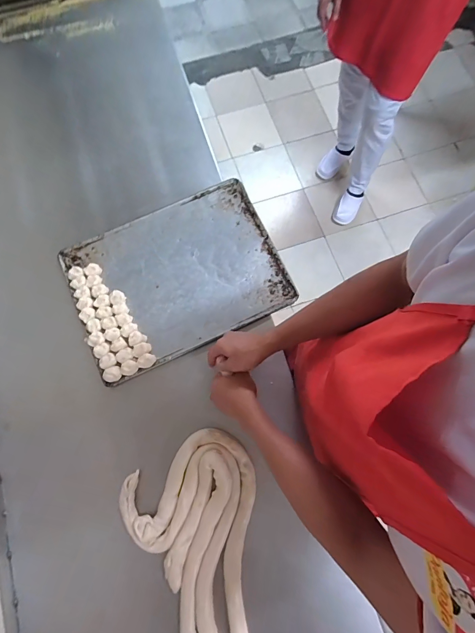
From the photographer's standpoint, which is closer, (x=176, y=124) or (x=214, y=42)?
(x=176, y=124)

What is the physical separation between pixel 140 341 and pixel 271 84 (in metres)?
1.943

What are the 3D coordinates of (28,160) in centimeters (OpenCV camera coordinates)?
(-53.2, -39.6, 82.5)

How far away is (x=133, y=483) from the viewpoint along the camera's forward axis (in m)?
0.615

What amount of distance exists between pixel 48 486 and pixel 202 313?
475mm

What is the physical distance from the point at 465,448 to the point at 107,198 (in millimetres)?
825

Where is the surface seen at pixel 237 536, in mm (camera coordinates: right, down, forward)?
(0, 402, 593)

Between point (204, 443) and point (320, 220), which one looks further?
point (320, 220)

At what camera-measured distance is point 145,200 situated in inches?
30.70

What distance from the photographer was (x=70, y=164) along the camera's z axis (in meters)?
0.824

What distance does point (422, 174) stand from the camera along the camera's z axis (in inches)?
69.20

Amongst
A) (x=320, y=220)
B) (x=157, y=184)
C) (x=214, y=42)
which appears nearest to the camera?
(x=157, y=184)

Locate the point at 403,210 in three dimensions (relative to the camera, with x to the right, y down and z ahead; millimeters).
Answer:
(867, -553, 1690)

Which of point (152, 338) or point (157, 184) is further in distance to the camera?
point (157, 184)

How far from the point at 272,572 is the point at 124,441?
37.1 cm

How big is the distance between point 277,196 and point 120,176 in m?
1.082

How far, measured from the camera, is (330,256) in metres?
1.635

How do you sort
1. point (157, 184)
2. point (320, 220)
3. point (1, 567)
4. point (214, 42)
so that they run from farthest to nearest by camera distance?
point (214, 42) → point (320, 220) → point (157, 184) → point (1, 567)

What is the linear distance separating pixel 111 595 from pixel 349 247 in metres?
1.571

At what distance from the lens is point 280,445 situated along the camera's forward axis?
497mm

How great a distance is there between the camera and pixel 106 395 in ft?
2.159

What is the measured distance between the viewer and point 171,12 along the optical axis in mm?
1940

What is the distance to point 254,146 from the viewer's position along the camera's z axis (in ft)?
5.808
